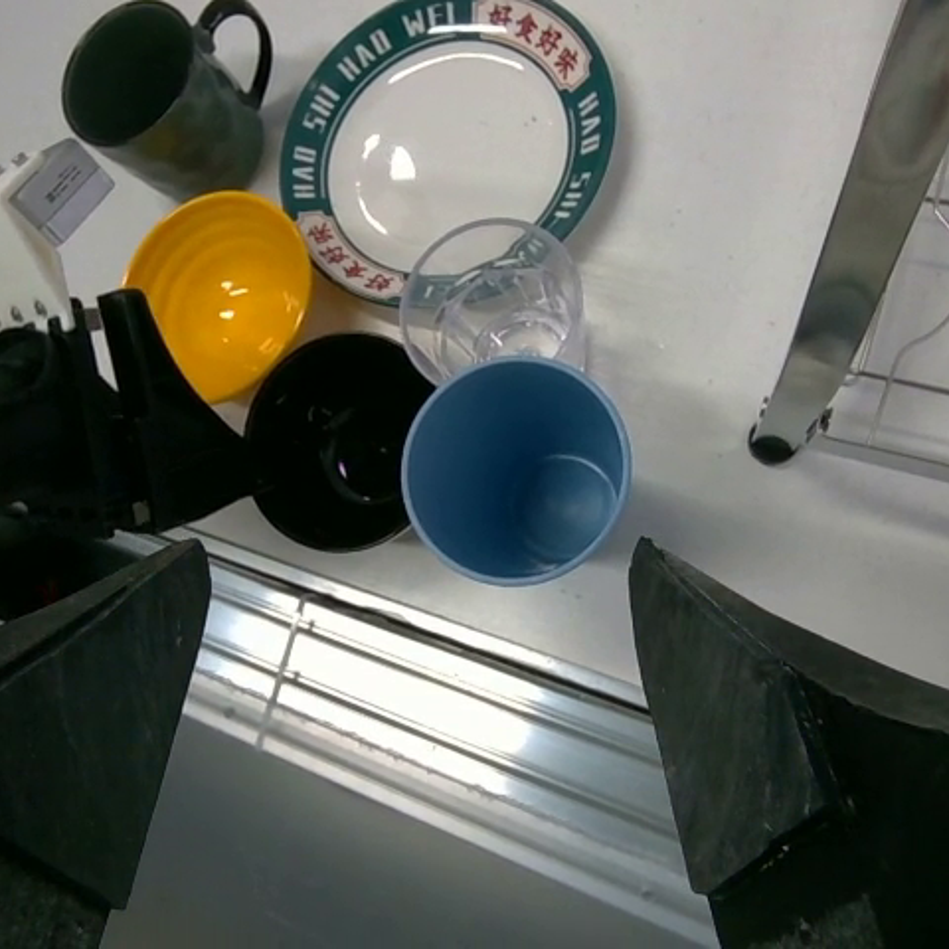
Operator: Tell the distance of the fingers tips to the small orange bowl @ (222,271). Give it in millimetres.
Robot: Looks like 374 mm.
Operator: How far does the hand need to go straight ahead to be even with the dark mug @ (139,54)? Give it in millimetres.
Robot: Close to 404 mm.
Operator: How far does the arm still need to advance before the fingertips are even with the light blue tumbler @ (517,465)? Give it in millimetres.
Robot: The light blue tumbler @ (517,465): 174 mm.
Operator: left or right of the gripper, the light blue tumbler @ (517,465)?
Robot: That's right.
Operator: Is the dark mug @ (139,54) to your left, gripper-wise?
Robot: Yes.
